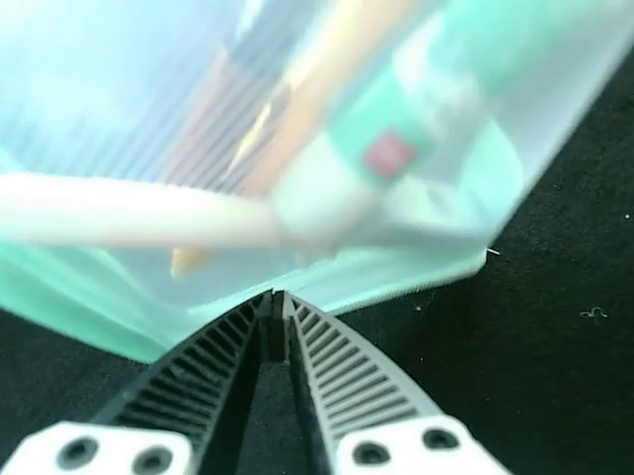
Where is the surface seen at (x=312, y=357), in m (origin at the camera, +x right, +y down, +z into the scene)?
(-0.001, 0.028, 0.104)

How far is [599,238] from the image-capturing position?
0.610 ft

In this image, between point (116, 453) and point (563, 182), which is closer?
point (116, 453)

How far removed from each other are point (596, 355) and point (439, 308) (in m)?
0.060

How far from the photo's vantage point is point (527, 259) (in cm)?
19.2

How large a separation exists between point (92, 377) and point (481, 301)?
0.676ft

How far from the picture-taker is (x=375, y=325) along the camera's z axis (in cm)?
20.1

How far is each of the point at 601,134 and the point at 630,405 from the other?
0.116 meters

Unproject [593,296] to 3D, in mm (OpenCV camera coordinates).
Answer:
(110, 24, 179)

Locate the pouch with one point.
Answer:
(120, 89)

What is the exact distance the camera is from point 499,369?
0.586 feet

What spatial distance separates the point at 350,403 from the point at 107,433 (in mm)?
44

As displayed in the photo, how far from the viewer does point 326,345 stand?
0.107 meters

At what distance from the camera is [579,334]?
0.175 meters

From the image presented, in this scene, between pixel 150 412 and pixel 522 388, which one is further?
pixel 522 388

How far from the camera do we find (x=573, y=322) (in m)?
0.177

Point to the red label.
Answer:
[388,154]

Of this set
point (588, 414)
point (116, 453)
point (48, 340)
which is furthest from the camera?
point (48, 340)

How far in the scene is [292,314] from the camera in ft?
0.403
